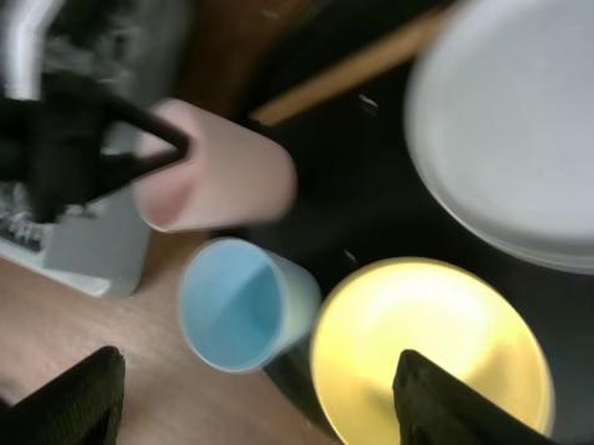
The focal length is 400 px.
Q1. Checking: how far is the spot at <186, 401> from the spot at <446, 111>? I need it in centimeters. Just the number.
A1. 31.0

Q2. Camera distance of the spot at <459, 231>? I need it in centimeters. Just the number.
A2. 26.9

Q3. How far does the spot at <258, 292> lie from the point of view of this shot? I need it in centimeters. Just the number.
A3. 29.9

Q4. I want to know how far the spot at <186, 401> is from the camera. I need it in centimeters. Just the number.
A4. 34.4

